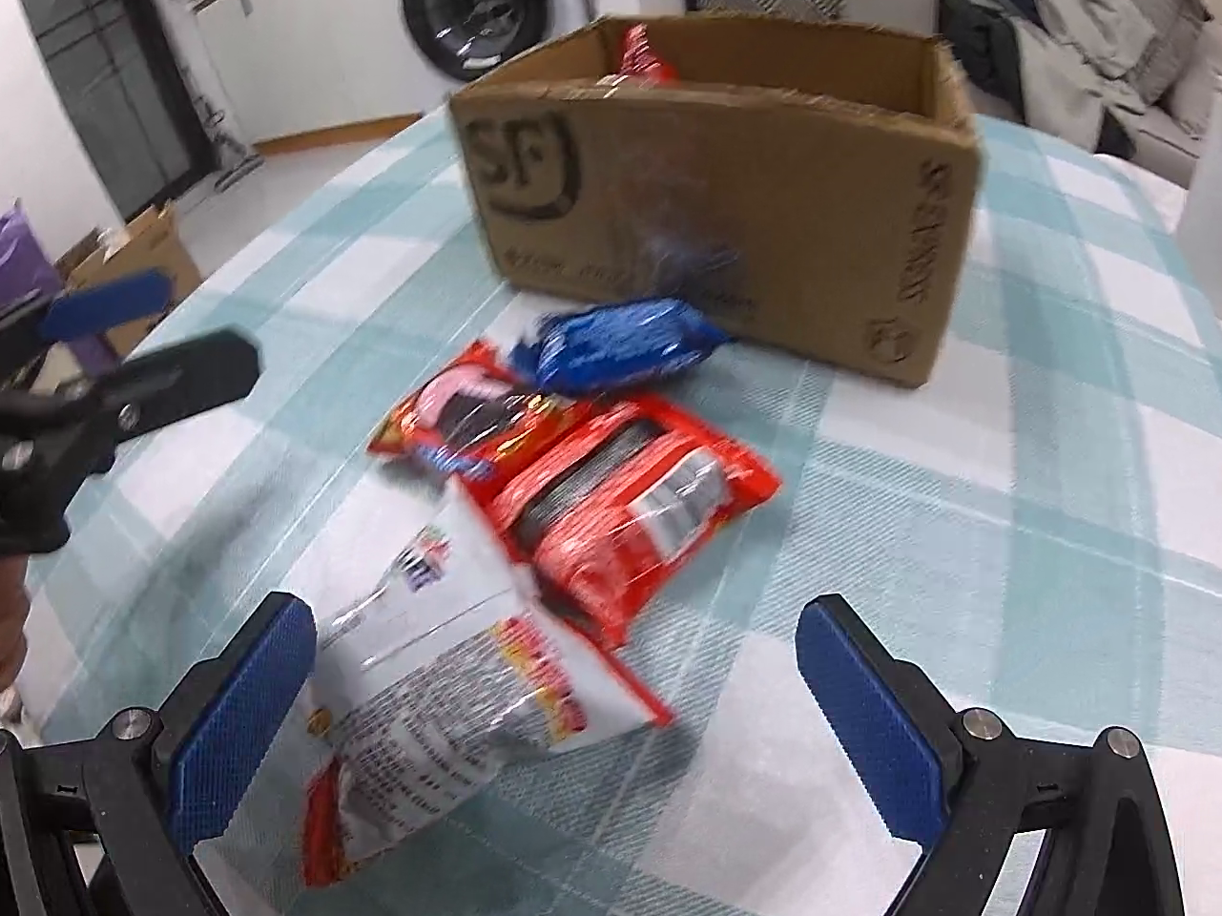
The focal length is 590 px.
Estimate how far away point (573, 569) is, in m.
0.15
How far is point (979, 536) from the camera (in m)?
0.15
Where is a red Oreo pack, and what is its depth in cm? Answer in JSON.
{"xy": [471, 426], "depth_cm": 18.9}
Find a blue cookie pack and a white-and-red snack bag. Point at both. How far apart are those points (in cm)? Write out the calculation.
Blue cookie pack: at (623, 346), depth ≈ 18.7 cm
White-and-red snack bag: at (452, 695), depth ≈ 11.2 cm
Difference across the image ≈ 9.3 cm
Depth difference = 18.7 - 11.2 = 7.5 cm
Straight-line distance = √(difference across the image² + depth difference²) = √(9.3² + 7.5²) = 11.9 cm
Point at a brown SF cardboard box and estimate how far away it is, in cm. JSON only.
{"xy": [718, 197], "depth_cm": 17.7}
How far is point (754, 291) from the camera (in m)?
0.20
